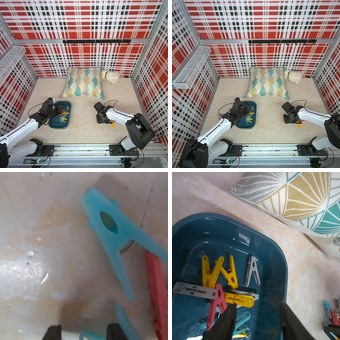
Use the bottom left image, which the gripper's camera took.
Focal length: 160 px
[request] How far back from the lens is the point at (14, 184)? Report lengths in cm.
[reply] Close to 7.9 cm.
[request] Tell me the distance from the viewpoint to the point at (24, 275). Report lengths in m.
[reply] 0.095 m.
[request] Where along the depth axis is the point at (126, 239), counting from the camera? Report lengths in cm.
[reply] The depth is 7.7 cm.
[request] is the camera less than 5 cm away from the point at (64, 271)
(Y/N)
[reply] N
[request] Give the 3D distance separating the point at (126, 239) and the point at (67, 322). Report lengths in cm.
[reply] Roughly 6.2 cm in a straight line.
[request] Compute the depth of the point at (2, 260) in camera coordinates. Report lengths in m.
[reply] Somewhere near 0.092 m.
